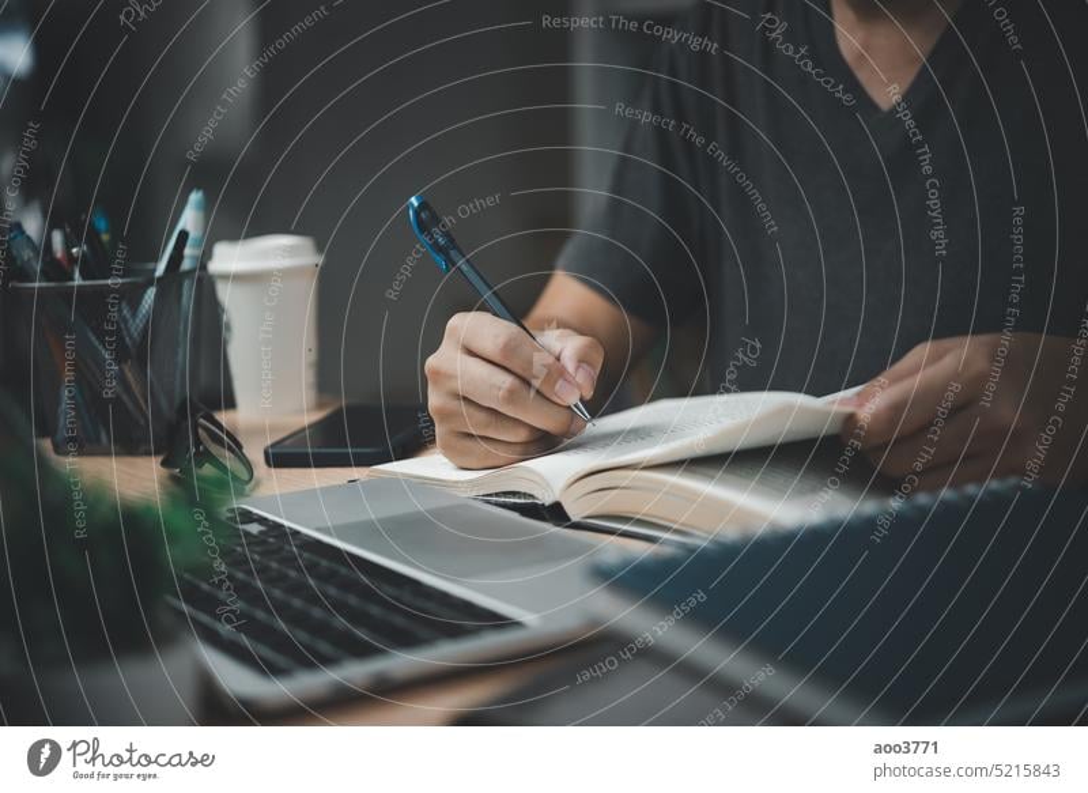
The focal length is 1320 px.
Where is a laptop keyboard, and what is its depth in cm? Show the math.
Location: (317, 603)
Endpoints: (181, 586), (518, 625)
Span in pixels = sqrt((518 - 181)**2 + (625 - 586)**2) = 339 px
Real span ~ 14.6 cm
Distance = focal length * real span / span in pixels = 1320 * 14.6 / 339 = 56.8 cm
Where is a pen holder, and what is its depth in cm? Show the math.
Location: (109, 359)
Endpoints: (106, 453), (110, 279)
Span in pixels = sqrt((110 - 106)**2 + (453 - 279)**2) = 174 px
Real span ~ 8.5 cm
Distance = focal length * real span / span in pixels = 1320 * 8.5 / 174 = 64.5 cm
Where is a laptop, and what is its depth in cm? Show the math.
Location: (380, 591)
Endpoints: (180, 611), (616, 550)
Span in pixels = sqrt((616 - 180)**2 + (611 - 550)**2) = 440 px
Real span ~ 19.3 cm
Distance = focal length * real span / span in pixels = 1320 * 19.3 / 440 = 57.9 cm
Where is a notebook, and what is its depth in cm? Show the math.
Location: (673, 463)
Endpoints: (376, 475), (861, 491)
Span in pixels = sqrt((861 - 376)**2 + (491 - 475)**2) = 485 px
Real span ~ 22.9 cm
Distance = focal length * real span / span in pixels = 1320 * 22.9 / 485 = 62.3 cm
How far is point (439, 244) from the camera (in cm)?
65.5
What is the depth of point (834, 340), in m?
0.724
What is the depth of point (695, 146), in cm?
74.5
